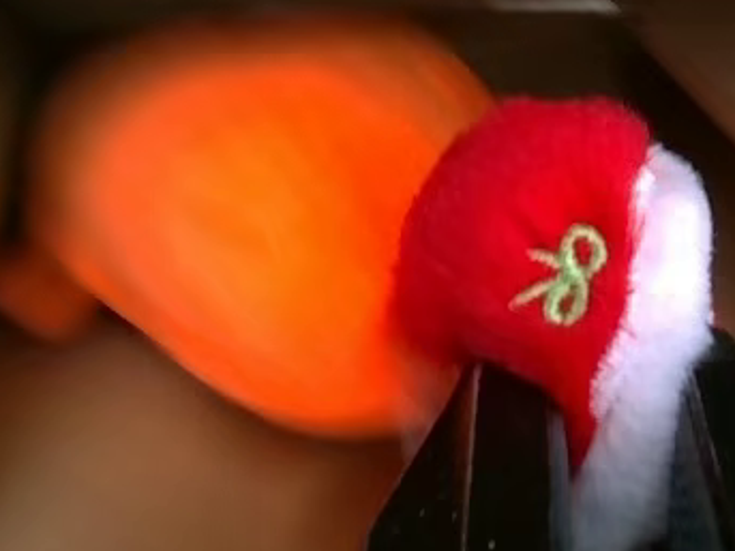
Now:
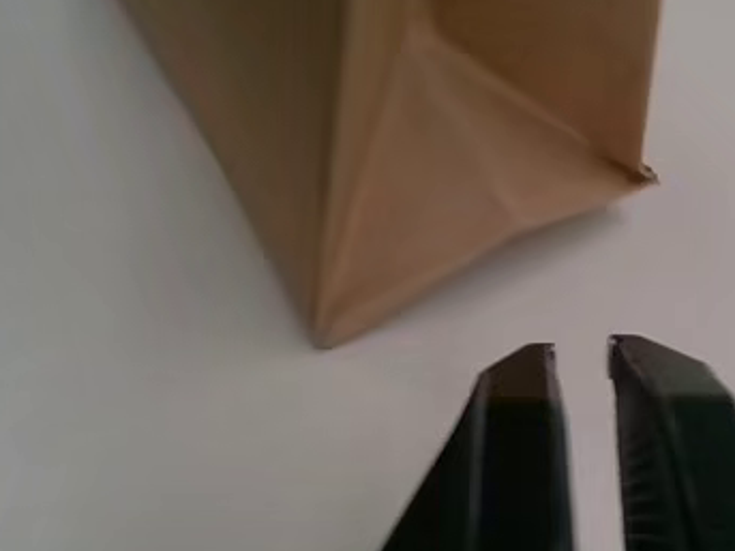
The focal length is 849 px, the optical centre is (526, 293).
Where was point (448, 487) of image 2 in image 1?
on the gripper
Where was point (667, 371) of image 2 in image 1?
on the gripper
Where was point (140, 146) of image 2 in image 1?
out of view
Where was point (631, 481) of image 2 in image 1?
on the gripper
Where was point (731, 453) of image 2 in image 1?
on the gripper
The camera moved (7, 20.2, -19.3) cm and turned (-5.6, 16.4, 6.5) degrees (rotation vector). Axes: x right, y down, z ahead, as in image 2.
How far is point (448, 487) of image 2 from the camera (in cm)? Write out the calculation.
Match in image 1: it moves with the camera, so can't triangulate
Depth by eye ≈ 6.8 cm
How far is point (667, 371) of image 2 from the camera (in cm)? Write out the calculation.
Match in image 1: it moves with the camera, so can't triangulate
Depth by eye ≈ 8.2 cm
